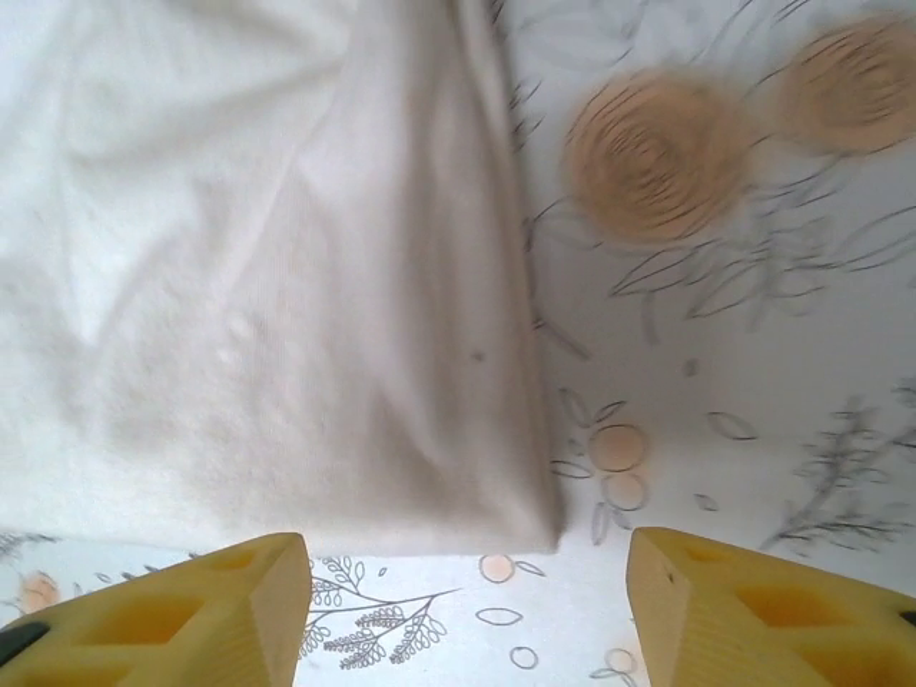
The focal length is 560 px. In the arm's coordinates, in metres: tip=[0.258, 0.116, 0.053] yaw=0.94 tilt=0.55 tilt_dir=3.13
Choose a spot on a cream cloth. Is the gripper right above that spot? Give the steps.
Cream cloth: at (265, 321)
Spot straight below the gripper: (520, 499)
Gap right in the image ≈ -0.068 m
Gap up in the image ≈ 0.043 m
Image right, in the arm's axes = (cos(yaw), sin(yaw)) = (cos(0.94), sin(0.94)) = (0.590, 0.808)
Image up, in the arm's axes = (-sin(yaw), cos(yaw)) = (-0.808, 0.590)
Move = gap right · image right + gap up · image up = -0.068 · (0.590, 0.808) + 0.043 · (-0.808, 0.590) = (-0.075, -0.030) m
New position = tip + move = (0.258, 0.116) + (-0.075, -0.030) = (0.183, 0.086) m
Distance to move = √((-0.075)² + (-0.030)²) = 0.081 m
Lined up (within 0.02 m)? 0.081 ≥ 0.02, so no
